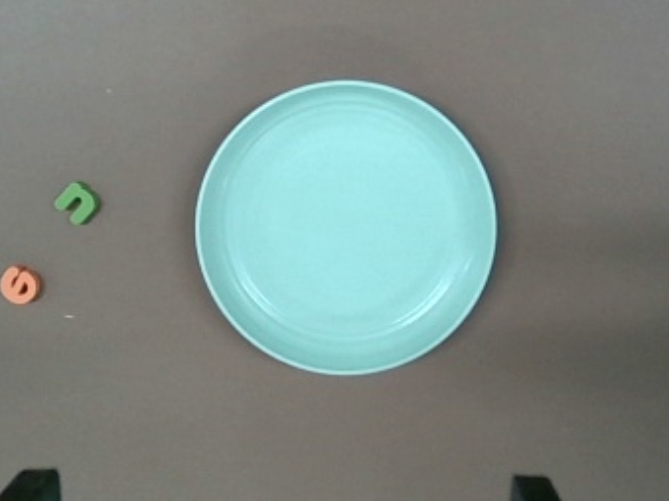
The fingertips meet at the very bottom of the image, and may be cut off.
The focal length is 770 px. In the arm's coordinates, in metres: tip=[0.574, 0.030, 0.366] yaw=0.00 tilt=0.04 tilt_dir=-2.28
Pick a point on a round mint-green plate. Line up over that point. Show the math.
Round mint-green plate: at (344, 202)
Where the gripper would land: (336, 223)
Error right in the picture ~ 0.006 m
Error up in the picture ~ 0.014 m
Picture right, in the arm's axes = (cos(yaw), sin(yaw)) = (cos(0.00), sin(0.00)) = (1.000, 0.000)
Picture up, in the arm's axes = (-sin(yaw), cos(yaw)) = (0.000, 1.000)
Move = error right * picture right + error up * picture up = 0.006 * (1.000, 0.000) + 0.014 * (0.000, 1.000) = (0.006, 0.014) m
Target = tip + move = (0.574, 0.030) + (0.006, 0.014) = (0.580, 0.044) m
Length of the move = sqrt(0.006**2 + 0.014**2) = 0.015 m
Lined up already (within 0.02 m)? 0.015 < 0.02, so yes
